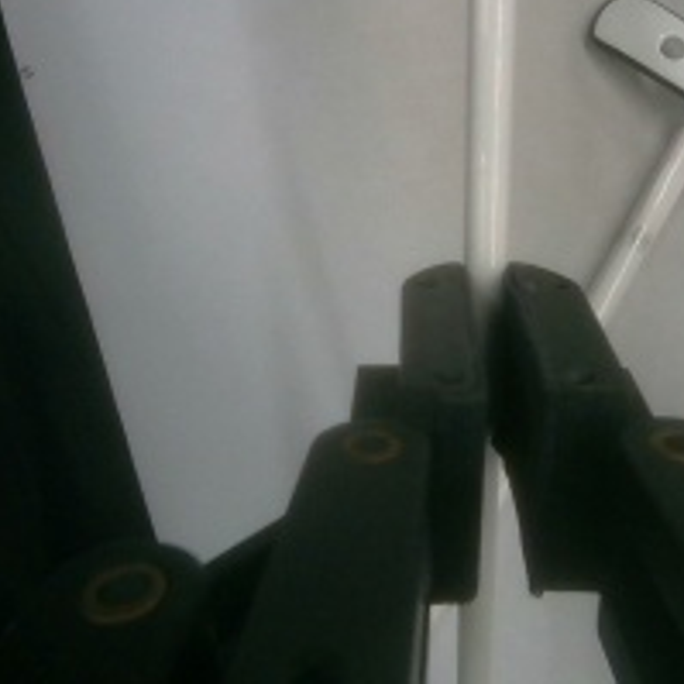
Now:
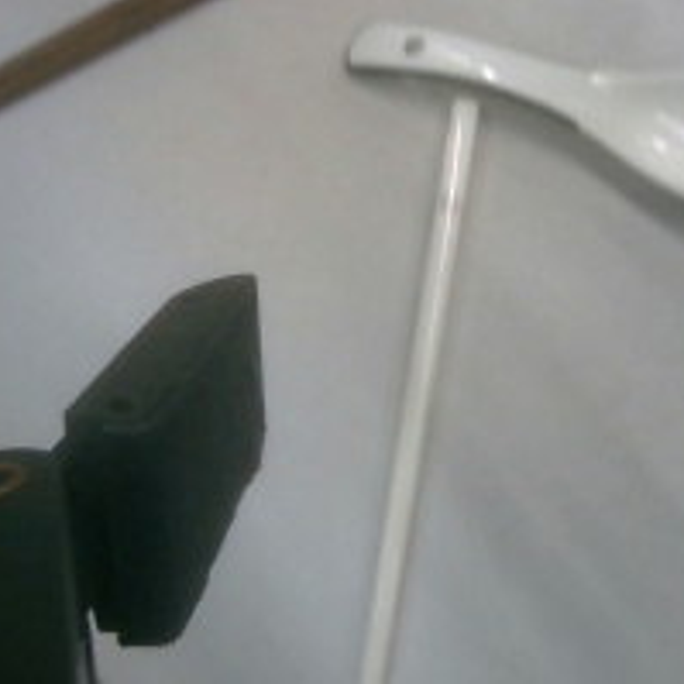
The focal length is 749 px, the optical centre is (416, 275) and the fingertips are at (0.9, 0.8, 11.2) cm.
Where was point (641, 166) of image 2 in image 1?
out of view
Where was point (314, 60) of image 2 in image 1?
[554, 9]
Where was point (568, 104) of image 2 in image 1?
out of view
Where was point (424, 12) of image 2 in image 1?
out of view
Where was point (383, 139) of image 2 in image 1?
[595, 131]
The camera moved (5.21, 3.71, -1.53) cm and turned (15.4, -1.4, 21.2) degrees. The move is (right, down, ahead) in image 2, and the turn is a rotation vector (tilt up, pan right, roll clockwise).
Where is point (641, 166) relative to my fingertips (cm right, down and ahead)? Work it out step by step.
Match in image 1: out of view, so can't triangulate
Depth ≈ 19.3 cm
Right of the camera = (x - centre x) * depth / focal length = (641 - 416) * 19.3 / 749 = 5.8 cm
Down from the camera = (y - centre y) * depth / focal length = (166 - 275) * 19.3 / 749 = -2.8 cm
From the fingertips = (right, down, depth) - fingertips = (5.8, -2.8, 19.3) - (0.9, 0.8, 11.2) = (4.9, -3.6, 8.1) cm
Would the fingertips close on that exact spot? no
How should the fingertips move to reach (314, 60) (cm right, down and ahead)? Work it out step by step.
Match in image 1: (554, 9)
Lens distortion: small
Corrected for the turn = (554, 9) rotated by (-15.4, 1.4, -21.2) degrees = (500, 183)
Shift in x = 500 - 314 = 186 px
Pixels from centre = 500 - 416 = 84 px
Depth = (focal length * move right - pixels from centre * move ahead) / shift = (749 * 5.21 - 84 * (-1.53)) / 186 = (3902.29 - (-128.52)) / 186 = 4030.81 / 186 = 21.7 cm
Right of the camera = (x - centre x) * depth / focal length = (314 - 416) * 21.7 / 749 = -3.0 cm
Down from the camera = (y - centre y) * depth / focal length = (60 - 275) * 21.7 / 749 = -6.2 cm
From the fingertips = (right, down, depth) - fingertips = (-3.0, -6.2, 21.7) - (0.9, 0.8, 11.2) = (-3.9, -7.0, 10.5) cm
Would the fingertips close on that exact spot? no
